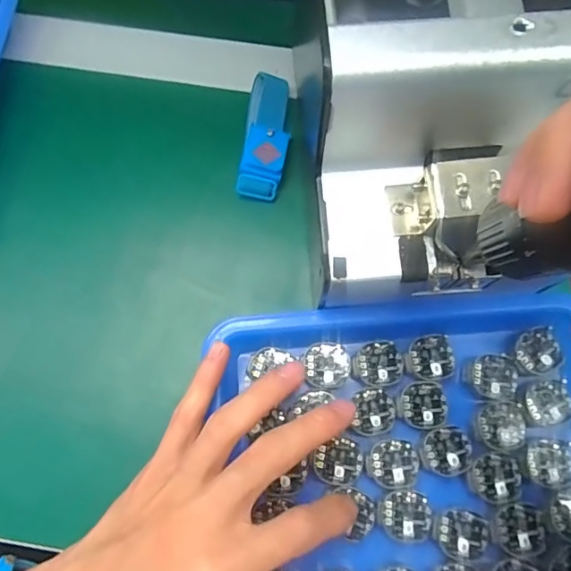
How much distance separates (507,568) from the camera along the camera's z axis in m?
0.250

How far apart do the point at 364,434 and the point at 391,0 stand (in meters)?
0.222

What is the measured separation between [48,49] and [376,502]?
36.9 cm

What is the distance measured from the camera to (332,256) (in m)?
0.222

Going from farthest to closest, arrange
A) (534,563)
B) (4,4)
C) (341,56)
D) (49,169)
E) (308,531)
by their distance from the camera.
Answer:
1. (49,169)
2. (4,4)
3. (534,563)
4. (308,531)
5. (341,56)

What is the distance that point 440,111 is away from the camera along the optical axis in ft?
0.725

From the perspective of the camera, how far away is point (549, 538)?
0.253 m

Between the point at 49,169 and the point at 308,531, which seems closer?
the point at 308,531

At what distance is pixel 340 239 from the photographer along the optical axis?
0.738 ft

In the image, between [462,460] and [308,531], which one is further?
[462,460]

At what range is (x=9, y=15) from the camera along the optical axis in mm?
332

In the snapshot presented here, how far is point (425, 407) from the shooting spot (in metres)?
0.272

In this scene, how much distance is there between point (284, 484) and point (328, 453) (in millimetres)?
28

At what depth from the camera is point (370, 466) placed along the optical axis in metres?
0.264

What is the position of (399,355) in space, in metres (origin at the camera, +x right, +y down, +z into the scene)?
(0.064, 0.039, 0.278)

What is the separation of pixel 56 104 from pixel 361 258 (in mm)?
284

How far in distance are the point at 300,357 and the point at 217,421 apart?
0.236ft

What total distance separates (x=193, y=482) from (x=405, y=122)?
0.611 feet

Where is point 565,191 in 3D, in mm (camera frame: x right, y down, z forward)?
(70, -23, 125)

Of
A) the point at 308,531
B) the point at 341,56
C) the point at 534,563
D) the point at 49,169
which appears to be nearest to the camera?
the point at 341,56

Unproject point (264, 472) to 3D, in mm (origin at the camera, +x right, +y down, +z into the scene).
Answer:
(-9, 81, 216)

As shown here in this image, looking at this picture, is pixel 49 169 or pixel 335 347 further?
pixel 49 169

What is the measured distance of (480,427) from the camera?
0.269 meters
